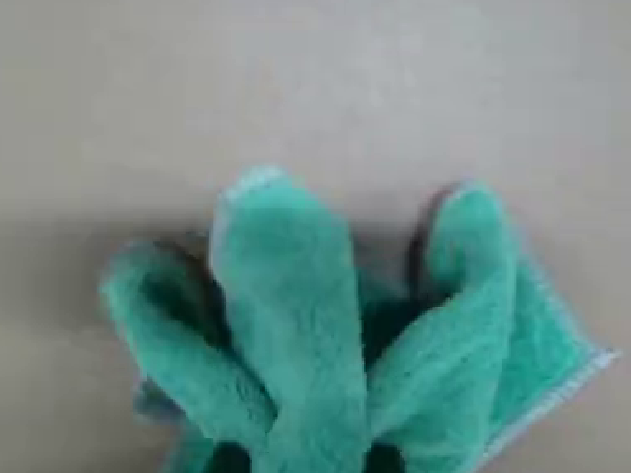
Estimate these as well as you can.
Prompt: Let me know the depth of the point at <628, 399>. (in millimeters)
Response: 182 mm.

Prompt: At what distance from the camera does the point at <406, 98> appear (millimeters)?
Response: 173 mm.

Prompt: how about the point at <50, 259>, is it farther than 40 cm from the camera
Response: No.

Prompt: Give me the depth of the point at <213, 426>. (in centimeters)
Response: 13.7 cm.

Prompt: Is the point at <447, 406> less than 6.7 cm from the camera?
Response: No.

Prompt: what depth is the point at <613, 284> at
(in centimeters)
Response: 17.8 cm.

